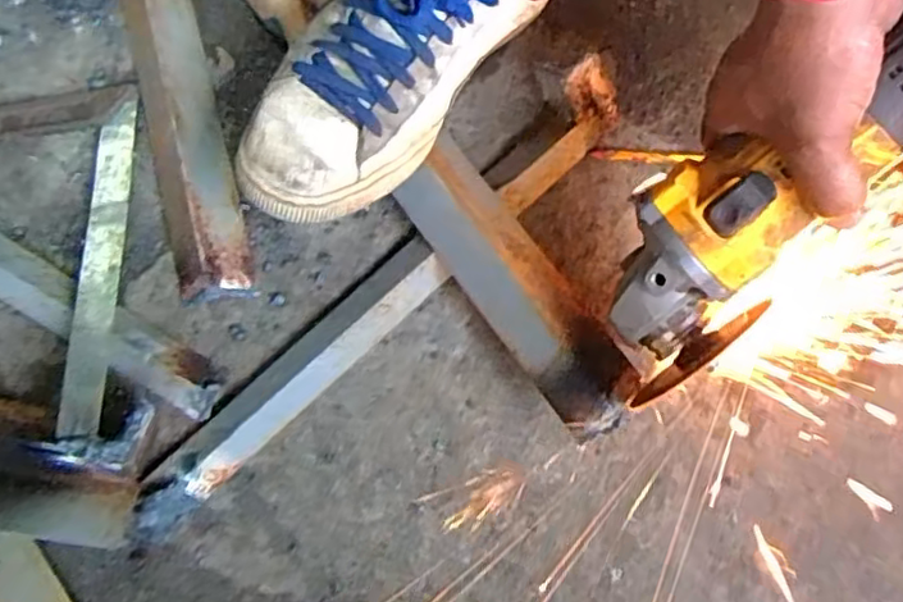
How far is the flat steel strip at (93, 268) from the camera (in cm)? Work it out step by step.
Edges: (125, 92), (75, 437)
Actual span ≈ 22.7 cm
Apparent span = √((125 − 75)² + (437 − 92)²) = 349 px
Focal length ≈ 780 px
Depth = focal length × actual span / apparent span = 780 × 22.7 / 349 = 50.7 cm
